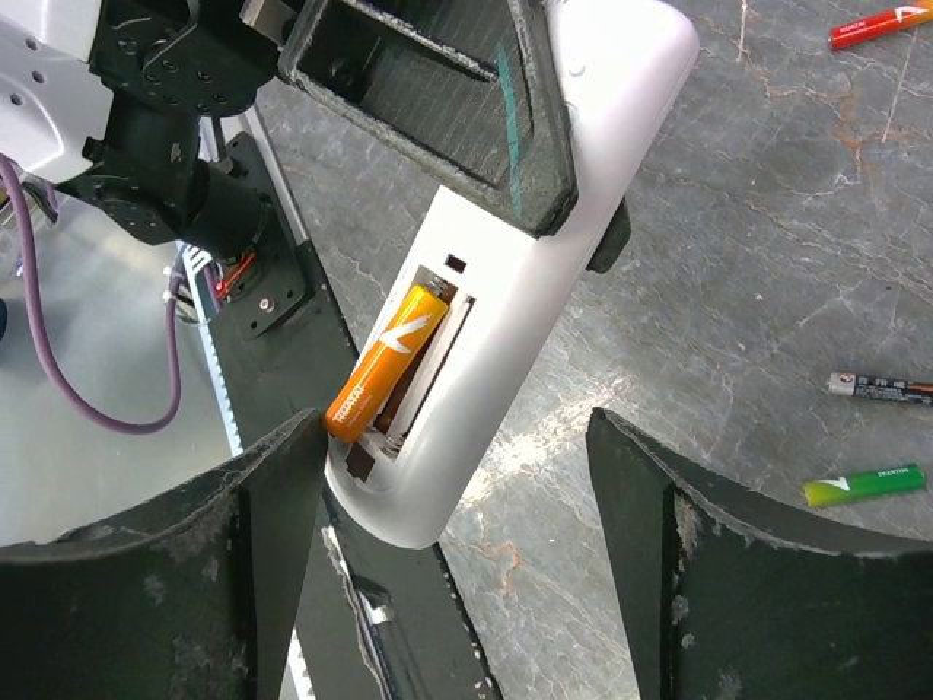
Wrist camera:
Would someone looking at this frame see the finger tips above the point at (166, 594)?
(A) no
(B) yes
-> (B) yes
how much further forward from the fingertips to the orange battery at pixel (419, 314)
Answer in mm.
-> 13 mm
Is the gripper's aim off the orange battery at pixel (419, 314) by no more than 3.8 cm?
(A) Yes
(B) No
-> (A) Yes
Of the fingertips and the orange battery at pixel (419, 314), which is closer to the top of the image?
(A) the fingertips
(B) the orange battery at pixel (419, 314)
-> (B) the orange battery at pixel (419, 314)
